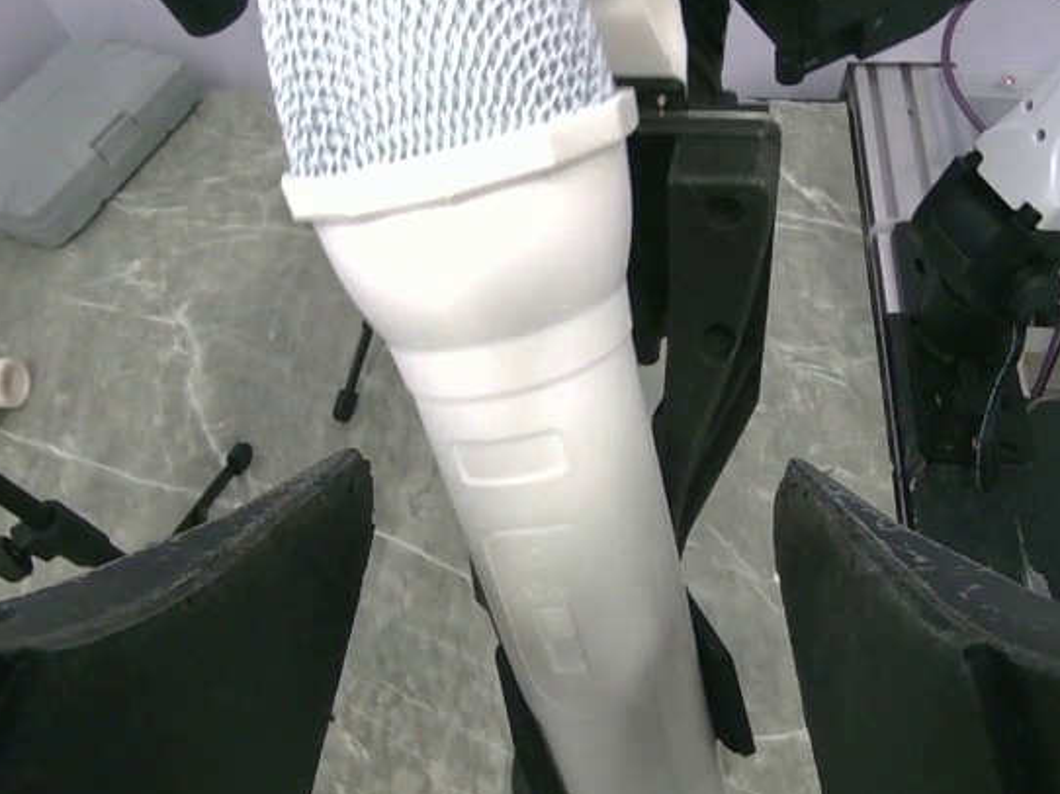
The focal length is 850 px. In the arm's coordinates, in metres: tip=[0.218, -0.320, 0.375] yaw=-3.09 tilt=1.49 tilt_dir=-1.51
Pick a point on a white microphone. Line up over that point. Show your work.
White microphone: at (456, 112)
Where the gripper would land: (573, 471)
Gap right in the image ≈ -0.008 m
Gap up in the image ≈ 0.013 m
Image right, in the arm's axes = (cos(yaw), sin(yaw)) = (cos(-3.09), sin(-3.09)) = (-0.999, -0.052)
Image up, in the arm's axes = (-sin(yaw), cos(yaw)) = (0.052, -0.999)
Move = gap right · image right + gap up · image up = -0.008 · (-0.999, -0.052) + 0.013 · (0.052, -0.999) = (0.009, -0.013) m
New position = tip + move = (0.218, -0.320) + (0.009, -0.013) = (0.227, -0.333) m
Length of the move = √(0.009² + (-0.013)²) = 0.016 m
Lined up before moving (within 0.02 m)? 0.016 < 0.02, so yes
